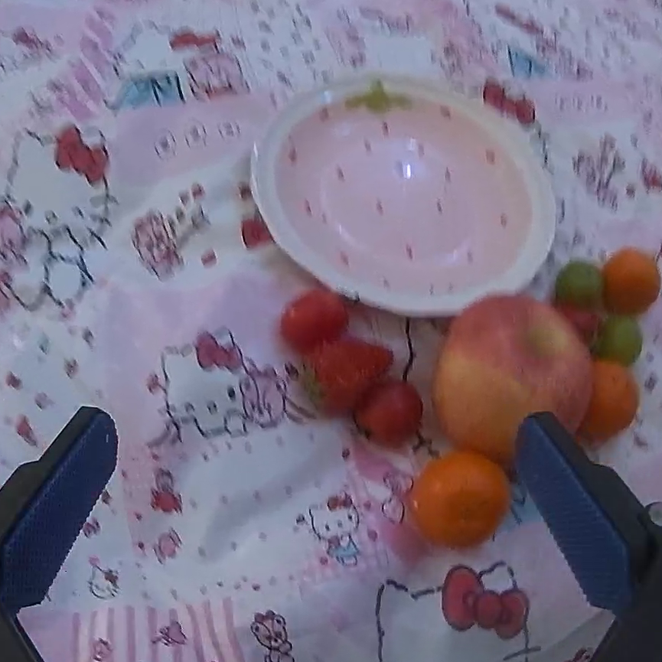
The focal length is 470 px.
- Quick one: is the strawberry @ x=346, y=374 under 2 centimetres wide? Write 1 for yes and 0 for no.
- 0
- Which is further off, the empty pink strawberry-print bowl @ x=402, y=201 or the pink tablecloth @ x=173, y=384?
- The empty pink strawberry-print bowl.
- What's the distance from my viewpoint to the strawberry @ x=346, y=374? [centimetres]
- 21.2 centimetres.
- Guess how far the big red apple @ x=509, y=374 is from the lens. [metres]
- 0.180 metres.
